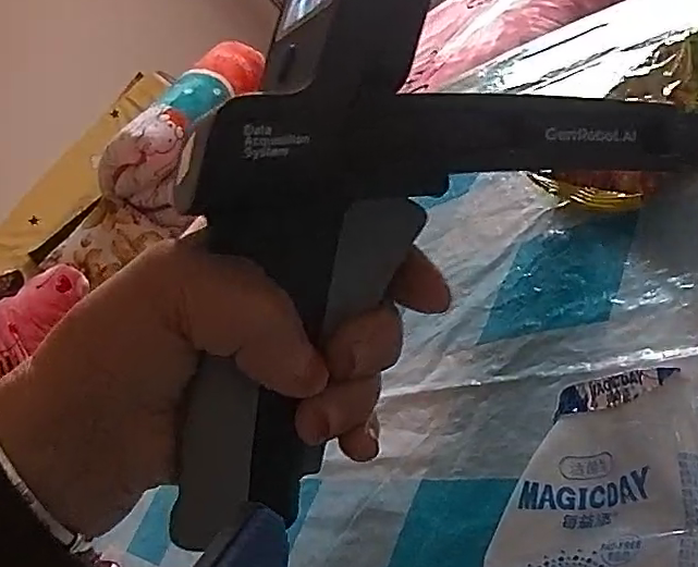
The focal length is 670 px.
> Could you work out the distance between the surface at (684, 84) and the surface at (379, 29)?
about 137 millimetres
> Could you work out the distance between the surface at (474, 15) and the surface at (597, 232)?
about 1237 millimetres
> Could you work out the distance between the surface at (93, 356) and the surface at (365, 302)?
about 79 millimetres
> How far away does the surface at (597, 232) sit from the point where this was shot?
about 236 millimetres
